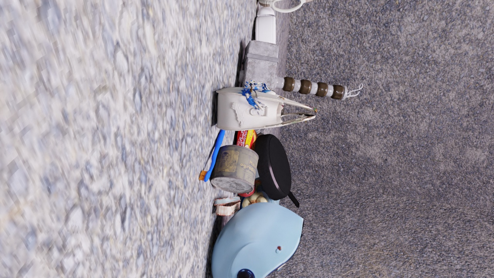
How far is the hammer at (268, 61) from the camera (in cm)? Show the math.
Edge pixels: (244, 63), (362, 85)
Physical span across the view ≈ 30.8 cm
Span in pixels = sqrt((362 - 244)^2 + (85 - 63)^2) = 120 px
Focal length ≈ 350 px
Depth = focal length * physical span / span in pixels = 350 * 30.8 / 120 = 89.8 cm
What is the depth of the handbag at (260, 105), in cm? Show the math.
Edge pixels: (216, 116), (316, 109)
Physical span across the view ≈ 20.3 cm
Span in pixels = sqrt((316 - 216)^2 + (116 - 109)^2) = 100 px
Depth = focal length * physical span / span in pixels = 350 * 20.3 / 100 = 71.0 cm
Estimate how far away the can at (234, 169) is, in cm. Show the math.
Edge pixels: (240, 145), (229, 191)
Physical span across the view ≈ 9.9 cm
Span in pixels = sqrt((240 - 229)^2 + (191 - 145)^2) = 47 px
Depth = focal length * physical span / span in pixels = 350 * 9.9 / 47 = 73.7 cm
